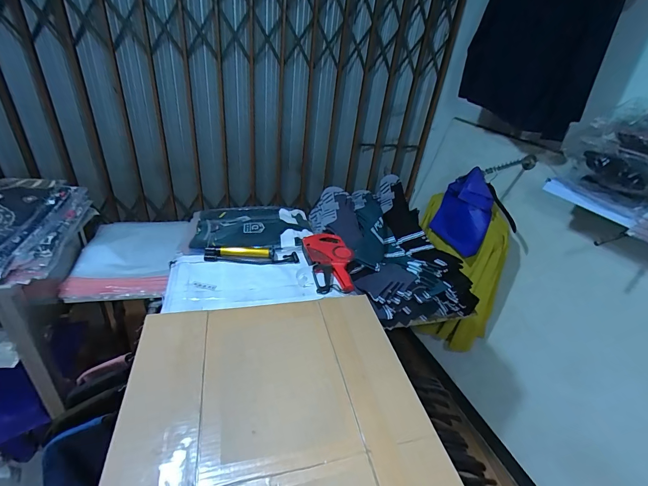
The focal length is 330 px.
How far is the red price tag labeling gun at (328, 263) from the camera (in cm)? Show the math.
Endpoints: (324, 232), (324, 294)
Physical size: about 17.1 cm
Apparent size = 294 - 232 = 62 px
Distance from the camera = focal length * physical size / apparent size = 330 * 17.1 / 62 = 91.0 cm
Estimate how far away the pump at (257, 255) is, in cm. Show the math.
Endpoints: (204, 255), (298, 256)
Physical size: about 26.3 cm
Apparent size = sqrt((298 - 204)^2 + (256 - 255)^2) = 94 px
Distance from the camera = focal length * physical size / apparent size = 330 * 26.3 / 94 = 92.3 cm
